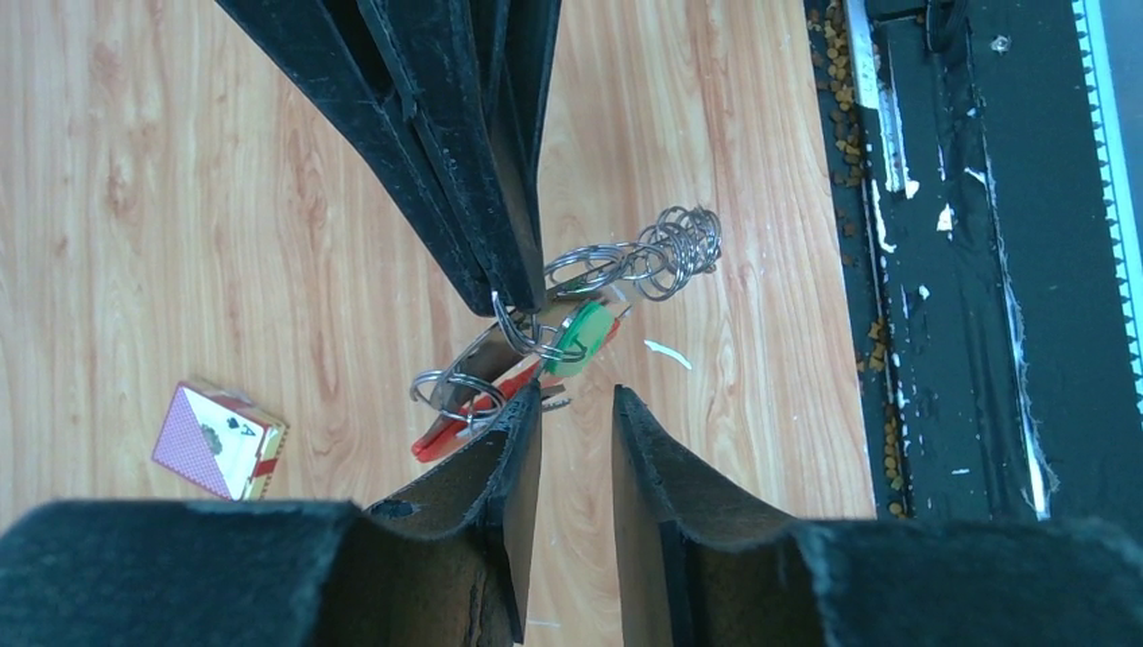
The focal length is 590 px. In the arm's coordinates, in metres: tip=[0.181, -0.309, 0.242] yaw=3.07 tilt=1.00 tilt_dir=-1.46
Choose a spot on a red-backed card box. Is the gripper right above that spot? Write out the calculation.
Red-backed card box: at (220, 438)
Going straight down, the gripper lands at: (676, 387)
Gap right in the image ≈ -0.328 m
Gap up in the image ≈ -0.042 m
Image right, in the arm's axes = (cos(yaw), sin(yaw)) = (cos(3.07), sin(3.07)) = (-0.997, 0.072)
Image up, in the arm's axes = (-sin(yaw), cos(yaw)) = (-0.072, -0.997)
Move = gap right × image right + gap up × image up = -0.328 × (-0.997, 0.072) + (-0.042) × (-0.072, -0.997) = (0.330, 0.018) m
New position = tip + move = (0.181, -0.309) + (0.330, 0.018) = (0.511, -0.291) m
Distance to move = √(0.330² + 0.018²) = 0.330 m
Lined up (within 0.02 m)? 0.330 ≥ 0.02, so no
